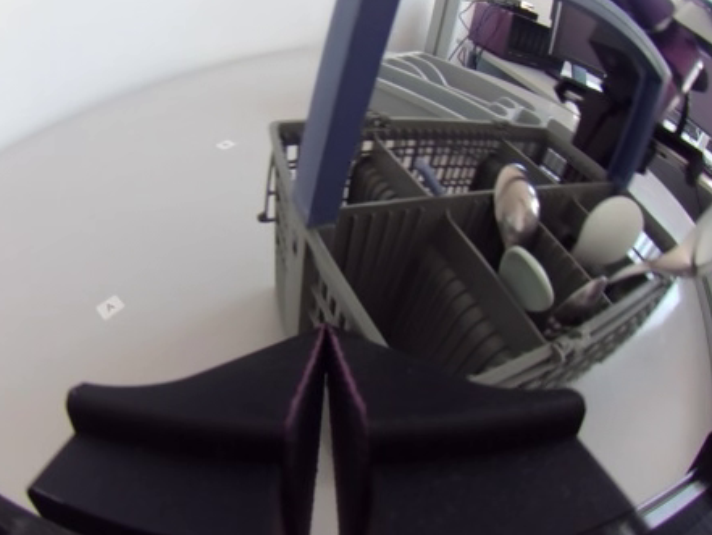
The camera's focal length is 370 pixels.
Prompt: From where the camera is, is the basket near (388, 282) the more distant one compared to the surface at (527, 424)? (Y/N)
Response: Y

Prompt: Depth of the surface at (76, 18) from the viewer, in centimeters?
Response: 30.8 centimeters

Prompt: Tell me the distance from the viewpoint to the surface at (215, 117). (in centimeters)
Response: 41.7 centimeters

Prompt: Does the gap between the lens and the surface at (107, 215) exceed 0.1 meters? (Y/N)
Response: Y

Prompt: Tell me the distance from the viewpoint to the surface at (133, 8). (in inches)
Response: 14.8 inches

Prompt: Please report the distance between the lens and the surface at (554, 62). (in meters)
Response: 1.198 meters

